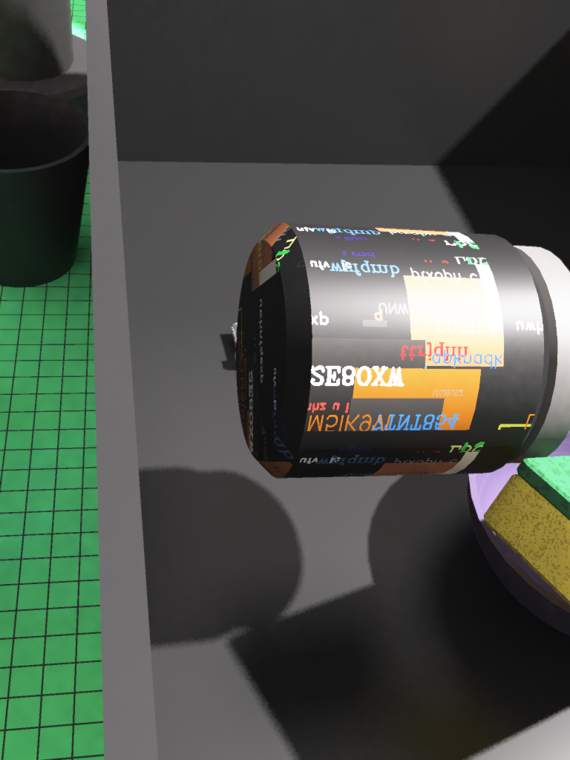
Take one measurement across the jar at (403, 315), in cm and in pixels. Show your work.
True size ≈ 8.1 cm
Edges: (403, 229), (403, 475)
Size in pixels = 475 − 229 = 246 px
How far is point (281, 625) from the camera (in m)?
0.353
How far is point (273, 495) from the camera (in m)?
0.400
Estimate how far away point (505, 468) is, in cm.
40.3
